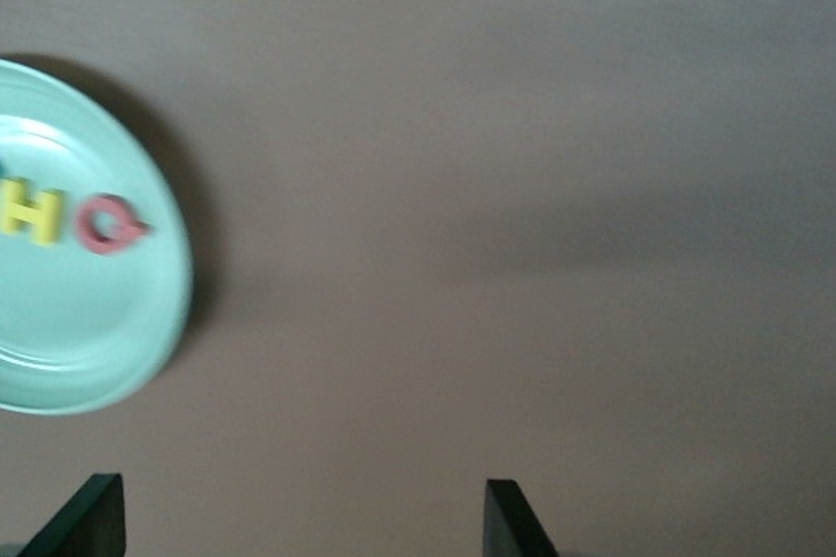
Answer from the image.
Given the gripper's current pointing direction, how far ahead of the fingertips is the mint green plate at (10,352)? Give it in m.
approx. 0.20 m
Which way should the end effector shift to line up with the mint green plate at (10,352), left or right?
left
